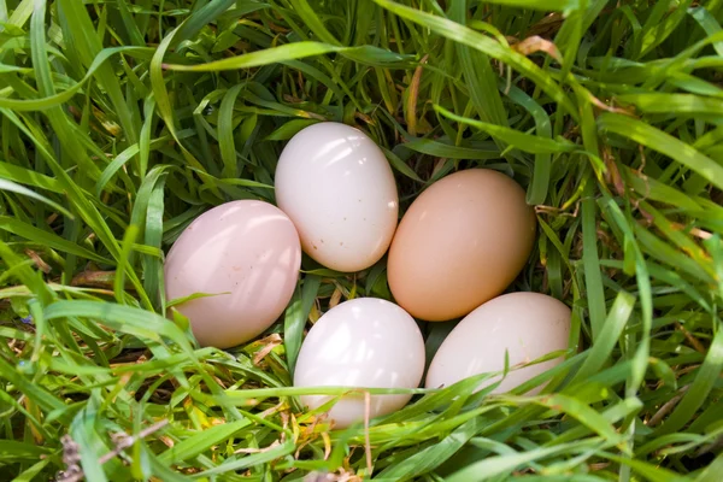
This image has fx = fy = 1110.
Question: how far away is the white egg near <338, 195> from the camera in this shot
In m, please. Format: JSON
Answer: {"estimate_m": 0.381}

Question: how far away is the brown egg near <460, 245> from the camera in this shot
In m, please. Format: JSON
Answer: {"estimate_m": 0.373}

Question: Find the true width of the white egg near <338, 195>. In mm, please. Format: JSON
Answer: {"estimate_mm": 39}

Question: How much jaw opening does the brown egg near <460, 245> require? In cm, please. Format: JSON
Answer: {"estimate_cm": 4.3}

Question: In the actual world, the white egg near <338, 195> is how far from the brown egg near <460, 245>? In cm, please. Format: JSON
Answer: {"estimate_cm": 4.6}

